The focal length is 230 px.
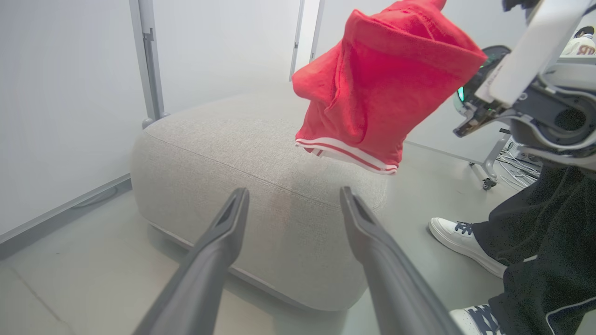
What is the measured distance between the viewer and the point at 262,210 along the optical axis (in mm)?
381

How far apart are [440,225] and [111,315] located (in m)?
0.969

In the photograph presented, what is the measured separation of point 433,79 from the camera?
0.148m

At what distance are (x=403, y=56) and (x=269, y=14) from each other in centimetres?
127.9

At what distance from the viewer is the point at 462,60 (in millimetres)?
134

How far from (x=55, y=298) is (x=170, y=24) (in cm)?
80.2

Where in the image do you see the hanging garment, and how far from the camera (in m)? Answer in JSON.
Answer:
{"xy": [382, 88], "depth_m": 0.163}

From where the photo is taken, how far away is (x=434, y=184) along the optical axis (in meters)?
1.177

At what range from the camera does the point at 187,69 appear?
82.8 cm

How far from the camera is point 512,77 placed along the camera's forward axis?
0.140 meters

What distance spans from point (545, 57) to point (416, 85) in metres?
0.075

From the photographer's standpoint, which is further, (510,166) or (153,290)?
(510,166)

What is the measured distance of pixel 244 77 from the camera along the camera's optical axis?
1158mm

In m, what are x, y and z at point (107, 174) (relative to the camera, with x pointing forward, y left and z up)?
(0.691, 0.593, 0.011)

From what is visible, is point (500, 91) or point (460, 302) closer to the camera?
point (500, 91)

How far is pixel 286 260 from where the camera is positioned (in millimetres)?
396

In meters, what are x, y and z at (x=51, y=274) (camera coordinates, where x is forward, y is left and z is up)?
(0.501, 0.584, -0.231)

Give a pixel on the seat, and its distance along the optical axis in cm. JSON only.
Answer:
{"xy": [223, 148], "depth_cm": 42.3}

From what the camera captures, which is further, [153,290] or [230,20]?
[230,20]
